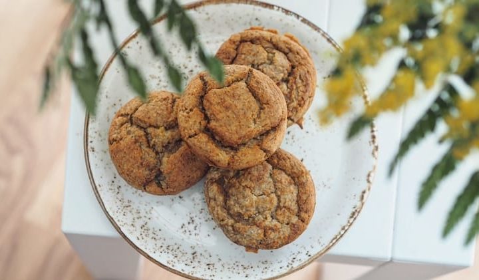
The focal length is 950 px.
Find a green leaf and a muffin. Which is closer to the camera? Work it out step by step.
Green leaf: at (426, 123), depth ≈ 46.3 cm
Muffin: at (232, 117), depth ≈ 60.2 cm
Comparison: 46.3 < 60.2
Answer: green leaf
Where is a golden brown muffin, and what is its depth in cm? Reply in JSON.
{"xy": [261, 202], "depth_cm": 63.5}
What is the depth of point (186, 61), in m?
0.679
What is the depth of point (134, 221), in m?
0.651
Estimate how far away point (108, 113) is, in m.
0.666
